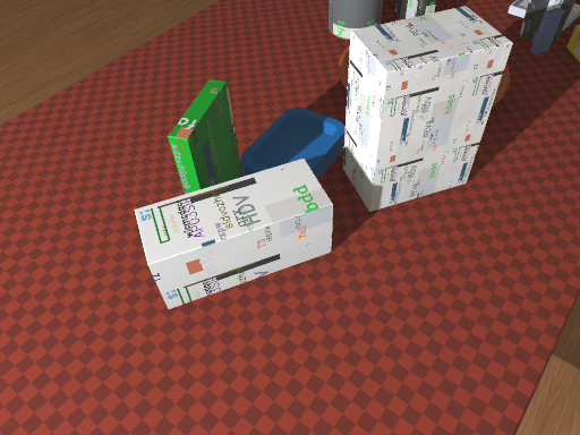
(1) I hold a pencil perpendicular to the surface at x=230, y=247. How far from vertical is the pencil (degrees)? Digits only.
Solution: 90
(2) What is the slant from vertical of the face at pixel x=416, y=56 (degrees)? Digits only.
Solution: 90
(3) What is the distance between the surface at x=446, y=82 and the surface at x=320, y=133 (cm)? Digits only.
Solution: 18
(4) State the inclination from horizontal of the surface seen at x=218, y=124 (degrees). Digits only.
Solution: 90
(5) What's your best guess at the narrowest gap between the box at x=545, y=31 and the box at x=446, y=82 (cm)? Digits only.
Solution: 24
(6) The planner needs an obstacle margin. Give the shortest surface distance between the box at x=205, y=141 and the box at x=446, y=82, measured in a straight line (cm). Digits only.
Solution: 11
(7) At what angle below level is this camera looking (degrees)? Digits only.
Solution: 49
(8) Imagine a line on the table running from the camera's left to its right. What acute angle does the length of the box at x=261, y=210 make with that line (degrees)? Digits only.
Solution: 22
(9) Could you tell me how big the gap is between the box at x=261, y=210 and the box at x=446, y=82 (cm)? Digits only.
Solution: 5
